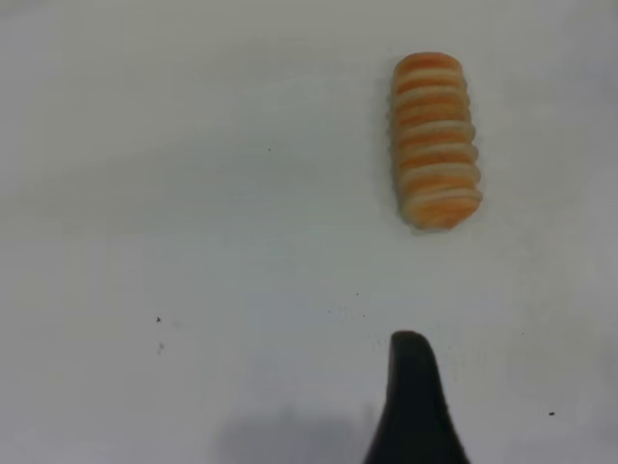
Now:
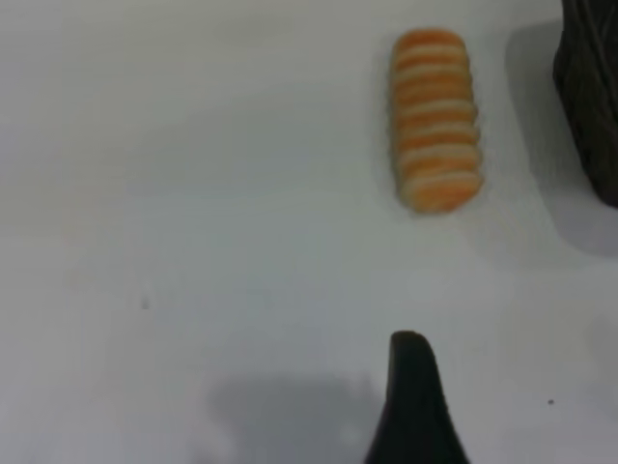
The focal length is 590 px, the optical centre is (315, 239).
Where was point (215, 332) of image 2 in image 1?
[223, 345]
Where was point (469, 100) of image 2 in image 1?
[467, 121]
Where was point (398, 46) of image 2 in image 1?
[399, 71]
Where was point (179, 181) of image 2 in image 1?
[188, 200]
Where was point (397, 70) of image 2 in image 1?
[398, 93]
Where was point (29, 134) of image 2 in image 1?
[44, 156]
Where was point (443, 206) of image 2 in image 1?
[444, 222]
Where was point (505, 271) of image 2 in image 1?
[505, 285]
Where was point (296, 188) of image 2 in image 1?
[301, 206]
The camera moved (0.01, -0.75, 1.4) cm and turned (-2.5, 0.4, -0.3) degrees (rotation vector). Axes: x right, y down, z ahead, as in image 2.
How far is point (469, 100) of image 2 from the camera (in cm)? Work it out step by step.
Match in image 1: (467, 121)
Lens distortion: small
Corrected for the turn = (467, 121) rotated by (2.5, -0.4, 0.3) degrees = (465, 95)
Parallax in y = 95 − 100 = -5 px, too small to triangulate
Depth by eye ≈ 44.4 cm
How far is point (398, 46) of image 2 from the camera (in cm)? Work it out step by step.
Match in image 1: (399, 71)
Lens distortion: small
Corrected for the turn = (399, 71) rotated by (2.5, -0.4, 0.3) degrees = (397, 43)
Parallax in y = 43 − 46 = -3 px, too small to triangulate
Depth by eye ≈ 46.6 cm
